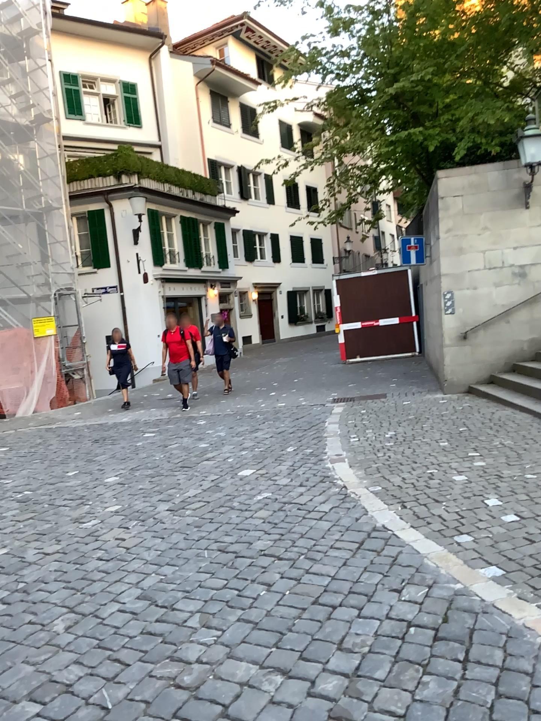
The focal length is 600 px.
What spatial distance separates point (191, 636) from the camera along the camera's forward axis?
107 inches

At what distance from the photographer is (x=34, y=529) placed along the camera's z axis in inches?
173

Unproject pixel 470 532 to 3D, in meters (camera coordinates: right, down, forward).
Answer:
(1.22, 1.09, 3.64)

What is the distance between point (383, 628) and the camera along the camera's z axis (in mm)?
2652

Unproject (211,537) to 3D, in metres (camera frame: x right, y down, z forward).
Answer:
(-0.38, 1.23, 3.96)

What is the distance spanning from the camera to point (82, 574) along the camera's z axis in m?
3.52

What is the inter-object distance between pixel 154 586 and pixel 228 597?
467 mm

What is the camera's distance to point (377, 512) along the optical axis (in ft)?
13.7

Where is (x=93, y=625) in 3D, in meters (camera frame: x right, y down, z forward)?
(-0.85, 1.32, 2.90)

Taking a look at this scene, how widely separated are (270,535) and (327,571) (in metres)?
0.71

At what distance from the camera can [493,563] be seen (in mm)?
3201

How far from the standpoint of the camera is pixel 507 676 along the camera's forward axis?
226 centimetres

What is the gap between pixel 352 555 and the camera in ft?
11.5

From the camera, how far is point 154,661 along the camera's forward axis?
2.55 meters
